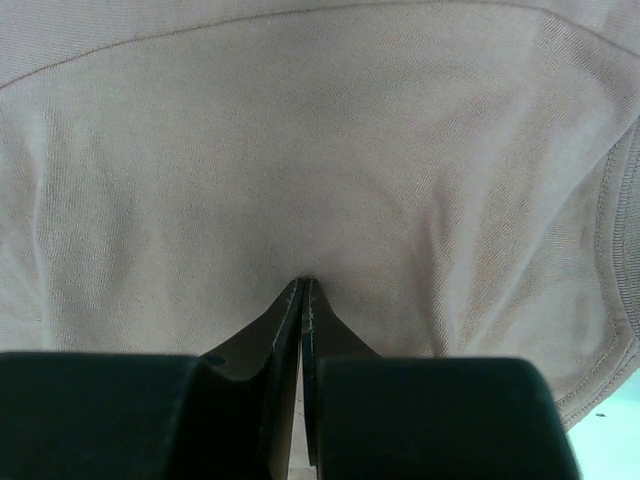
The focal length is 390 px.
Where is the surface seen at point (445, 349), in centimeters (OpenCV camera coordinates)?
(4.8, 4.0, 15.0)

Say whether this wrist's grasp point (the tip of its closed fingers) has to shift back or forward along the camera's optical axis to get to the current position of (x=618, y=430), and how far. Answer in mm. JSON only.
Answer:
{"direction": "forward", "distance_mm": 30}

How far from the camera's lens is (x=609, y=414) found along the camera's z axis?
17.5 centimetres

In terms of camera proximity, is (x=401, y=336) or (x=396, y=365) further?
(x=401, y=336)

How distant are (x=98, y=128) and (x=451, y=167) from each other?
11.6 cm

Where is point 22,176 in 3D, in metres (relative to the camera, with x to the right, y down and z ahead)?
(-0.101, -0.024, 0.131)

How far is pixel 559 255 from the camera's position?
14.0cm

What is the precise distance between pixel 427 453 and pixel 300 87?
0.11 meters

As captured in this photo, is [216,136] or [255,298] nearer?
[216,136]

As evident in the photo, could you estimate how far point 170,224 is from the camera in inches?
5.48

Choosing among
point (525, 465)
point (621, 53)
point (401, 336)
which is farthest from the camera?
point (401, 336)

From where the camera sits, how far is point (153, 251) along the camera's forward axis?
14.3 centimetres

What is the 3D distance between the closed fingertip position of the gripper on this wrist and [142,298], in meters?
0.06

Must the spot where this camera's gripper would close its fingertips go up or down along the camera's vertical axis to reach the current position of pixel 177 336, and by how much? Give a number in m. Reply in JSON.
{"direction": "down", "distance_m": 0.020}

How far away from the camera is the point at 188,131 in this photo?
0.414 ft

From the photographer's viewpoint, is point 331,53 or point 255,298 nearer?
point 331,53

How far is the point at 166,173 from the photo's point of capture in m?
0.13

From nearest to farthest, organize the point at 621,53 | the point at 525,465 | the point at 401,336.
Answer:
the point at 525,465, the point at 621,53, the point at 401,336

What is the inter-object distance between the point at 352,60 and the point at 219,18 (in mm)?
40

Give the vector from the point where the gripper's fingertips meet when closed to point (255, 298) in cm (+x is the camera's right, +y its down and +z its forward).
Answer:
(-1.8, 0.3, -0.1)

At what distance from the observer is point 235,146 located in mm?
128

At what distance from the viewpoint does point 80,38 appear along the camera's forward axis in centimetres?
11.5

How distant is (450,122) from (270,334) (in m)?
0.09

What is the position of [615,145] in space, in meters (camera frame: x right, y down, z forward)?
(0.095, -0.032, 0.124)

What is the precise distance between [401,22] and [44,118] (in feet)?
0.38

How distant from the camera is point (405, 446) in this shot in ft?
0.10

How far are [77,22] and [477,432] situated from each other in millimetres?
142
